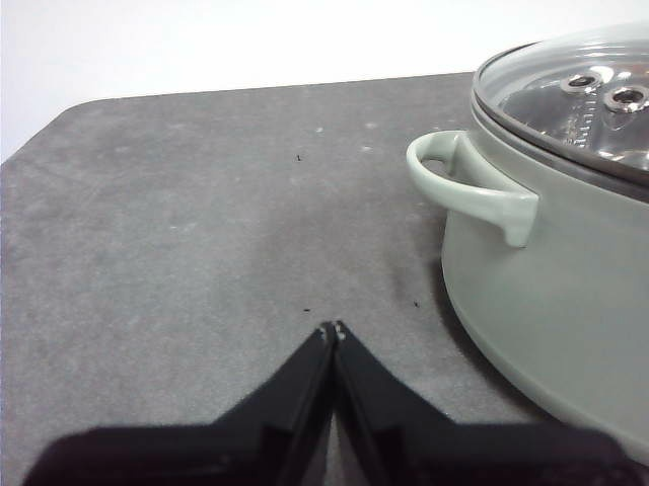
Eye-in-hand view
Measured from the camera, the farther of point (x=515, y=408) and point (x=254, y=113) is point (x=254, y=113).
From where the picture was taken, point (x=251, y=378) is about 0.264m away.
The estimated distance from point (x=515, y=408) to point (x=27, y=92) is 0.804m.
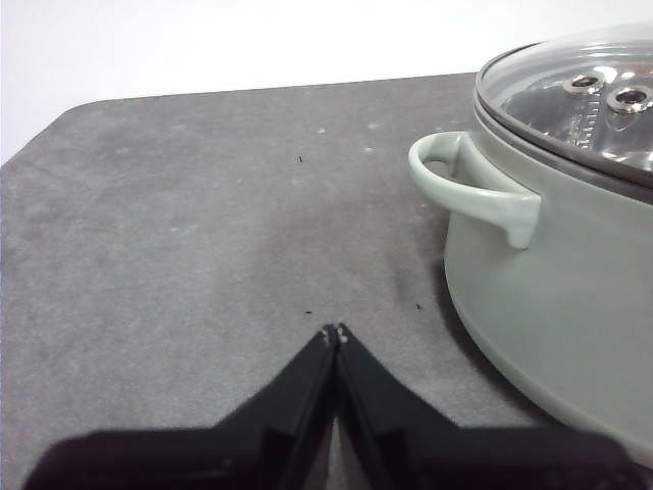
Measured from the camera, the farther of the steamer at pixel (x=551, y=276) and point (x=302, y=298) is point (x=302, y=298).
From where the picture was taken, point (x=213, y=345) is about 0.288m away.
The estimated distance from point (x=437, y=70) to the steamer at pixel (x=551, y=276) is 0.645m.
